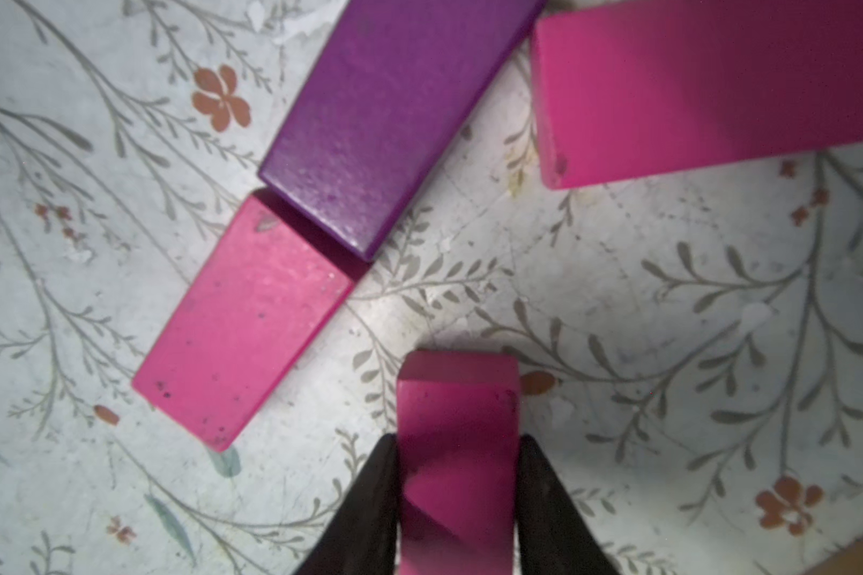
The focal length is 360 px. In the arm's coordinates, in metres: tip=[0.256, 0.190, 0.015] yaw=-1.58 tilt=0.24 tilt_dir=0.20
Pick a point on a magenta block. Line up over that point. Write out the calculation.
Magenta block: at (457, 397)
Where the gripper would land: (463, 456)
Offset right in the picture ≈ -0.001 m
Offset up in the picture ≈ 0.024 m
Picture right, in the arm's axes = (cos(yaw), sin(yaw)) = (cos(-1.58), sin(-1.58)) = (-0.009, -1.000)
Picture up, in the arm's axes = (-sin(yaw), cos(yaw)) = (1.000, -0.009)
Move = offset right × picture right + offset up × picture up = -0.001 × (-0.009, -1.000) + 0.024 × (1.000, -0.009) = (0.024, 0.001) m
Goal = tip + move = (0.256, 0.190) + (0.024, 0.001) = (0.280, 0.191) m
Length of the move = √(0.024² + 0.001²) = 0.024 m
Lined up before moving (within 0.02 m)? 0.024 ≥ 0.02, so no
